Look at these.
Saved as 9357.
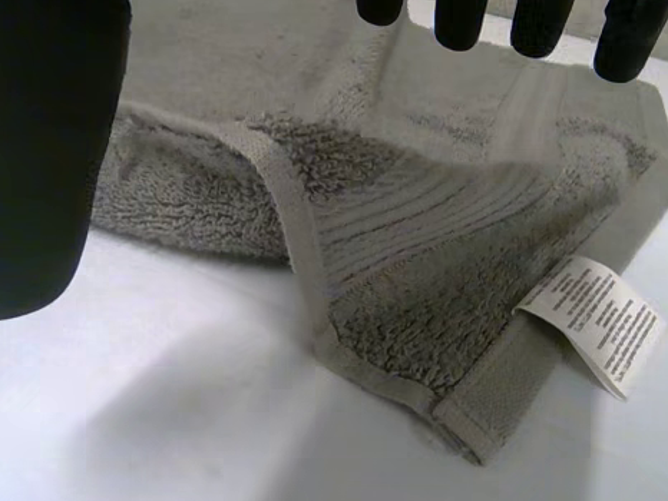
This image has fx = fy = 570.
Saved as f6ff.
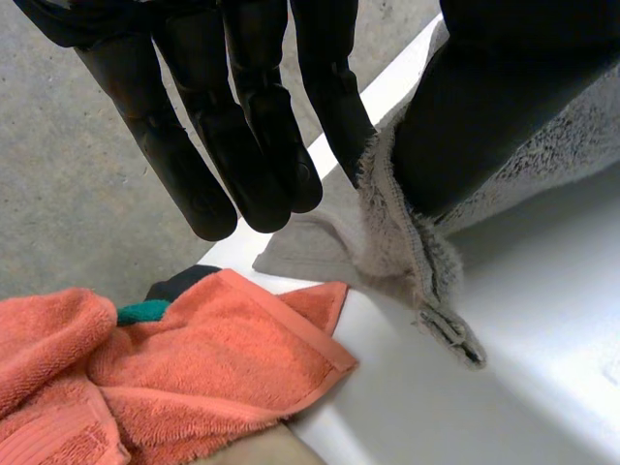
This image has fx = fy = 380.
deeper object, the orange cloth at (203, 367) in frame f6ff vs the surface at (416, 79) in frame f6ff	The surface at (416, 79) in frame f6ff
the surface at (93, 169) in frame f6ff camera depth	49.4 centimeters
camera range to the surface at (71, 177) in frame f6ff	48.6 centimeters
